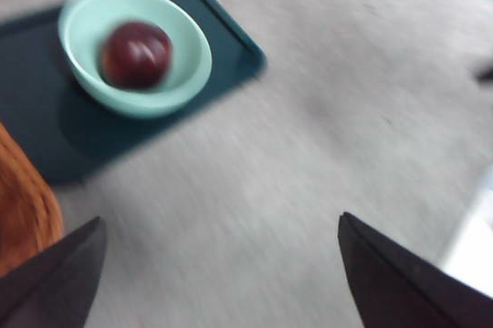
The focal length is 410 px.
- With depth held fixed, what translation aligns the gripper with the red apple? Use millimetres.
- 75 millimetres to the left; 2 millimetres up
- Would the gripper still be short of the dark tray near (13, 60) after advancing 100 millimetres in the direction it points? Write 1 for yes and 0 for no.
- 1
- After a 100 millimetres push forward along its pointing axis, is the end effector still shy of the red apple? Write 1 for yes and 0 for no.
- 1
- how far left-right is the dark tray relative to the hand
Use millimetres.
- 183 millimetres to the left
